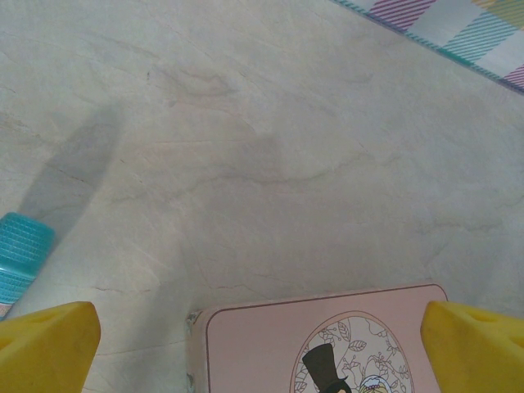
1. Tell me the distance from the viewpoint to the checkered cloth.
0.597 m
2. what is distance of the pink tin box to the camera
0.267 m
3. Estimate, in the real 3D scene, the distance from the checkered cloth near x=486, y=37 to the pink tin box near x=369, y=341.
0.633 m
